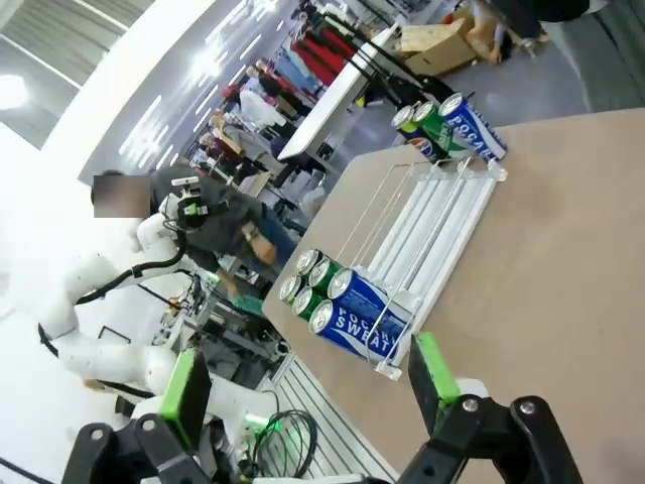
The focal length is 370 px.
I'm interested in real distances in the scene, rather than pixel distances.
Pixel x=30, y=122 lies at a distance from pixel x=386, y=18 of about 425 centimeters.
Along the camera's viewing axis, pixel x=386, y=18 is 369 centimeters out.
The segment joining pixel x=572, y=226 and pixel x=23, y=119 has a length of 460 centimeters.
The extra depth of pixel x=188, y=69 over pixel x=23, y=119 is 104 centimeters.
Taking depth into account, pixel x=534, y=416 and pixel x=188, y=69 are 475 centimeters apart.
